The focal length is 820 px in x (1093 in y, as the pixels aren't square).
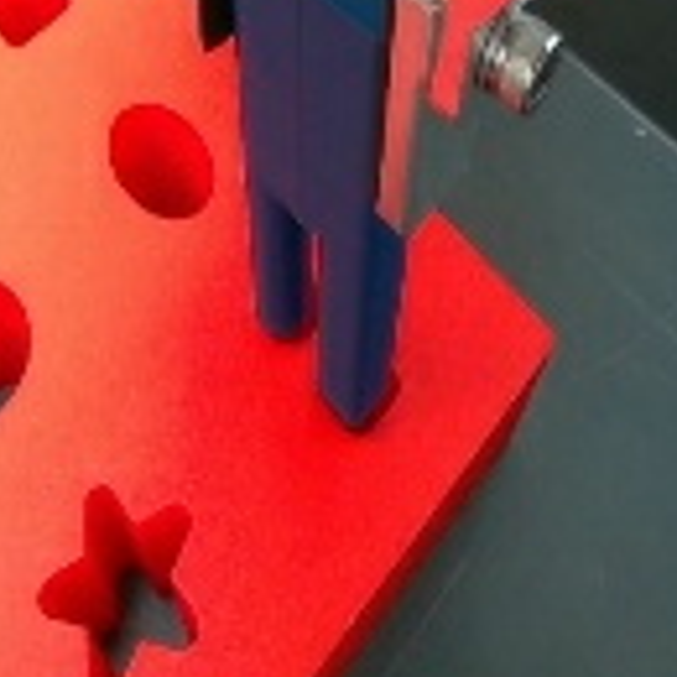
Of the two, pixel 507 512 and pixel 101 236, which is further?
pixel 507 512

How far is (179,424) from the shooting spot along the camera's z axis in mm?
207

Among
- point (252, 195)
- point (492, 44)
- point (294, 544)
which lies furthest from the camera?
point (294, 544)

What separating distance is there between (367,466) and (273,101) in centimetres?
8.4

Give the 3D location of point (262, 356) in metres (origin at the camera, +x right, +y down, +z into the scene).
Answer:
(-0.020, 0.003, 0.215)

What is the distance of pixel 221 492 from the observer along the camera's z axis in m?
0.202

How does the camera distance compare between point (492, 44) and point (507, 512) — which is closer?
point (492, 44)

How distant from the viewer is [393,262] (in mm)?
163

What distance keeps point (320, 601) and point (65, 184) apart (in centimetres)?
11.5

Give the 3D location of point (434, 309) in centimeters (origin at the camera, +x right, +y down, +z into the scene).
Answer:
(2.6, -0.6, 22.5)

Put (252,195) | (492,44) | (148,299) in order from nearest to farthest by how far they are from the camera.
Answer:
(492,44) < (252,195) < (148,299)

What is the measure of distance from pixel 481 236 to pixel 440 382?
8.8 centimetres

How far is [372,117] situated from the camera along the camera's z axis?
0.427 feet

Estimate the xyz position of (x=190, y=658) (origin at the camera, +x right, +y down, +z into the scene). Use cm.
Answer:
(-3.4, 5.5, 18.7)

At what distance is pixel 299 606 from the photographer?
0.194 meters

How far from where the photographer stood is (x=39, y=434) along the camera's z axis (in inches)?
7.98

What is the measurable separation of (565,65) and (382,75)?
0.224 m

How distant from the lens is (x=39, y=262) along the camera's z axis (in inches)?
8.68

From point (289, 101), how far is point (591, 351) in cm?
16.8

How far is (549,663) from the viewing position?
0.242m

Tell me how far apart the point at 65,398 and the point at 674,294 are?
0.676 ft

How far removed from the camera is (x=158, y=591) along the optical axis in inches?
9.18

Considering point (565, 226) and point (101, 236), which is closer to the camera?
point (101, 236)
